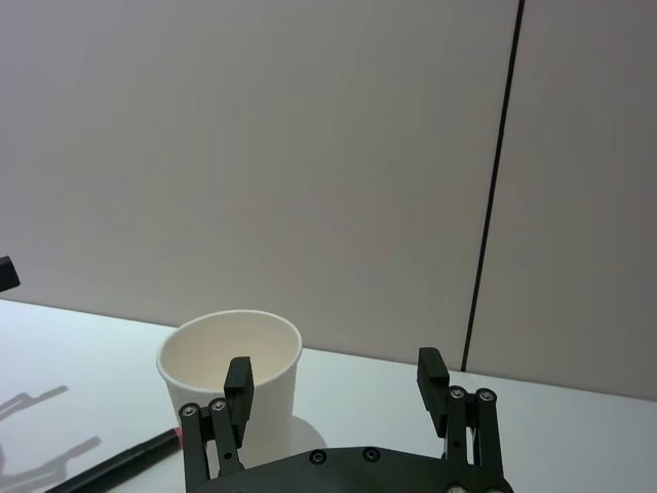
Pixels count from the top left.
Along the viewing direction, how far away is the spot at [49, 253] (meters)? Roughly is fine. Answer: 0.48 meters
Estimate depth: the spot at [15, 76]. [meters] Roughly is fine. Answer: 0.40 meters
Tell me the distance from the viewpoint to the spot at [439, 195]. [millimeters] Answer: 341 millimeters
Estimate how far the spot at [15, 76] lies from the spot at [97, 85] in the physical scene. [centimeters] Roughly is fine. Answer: 9 centimeters
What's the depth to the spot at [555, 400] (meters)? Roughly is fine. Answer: 0.36 meters
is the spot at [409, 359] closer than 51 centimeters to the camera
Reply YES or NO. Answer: YES
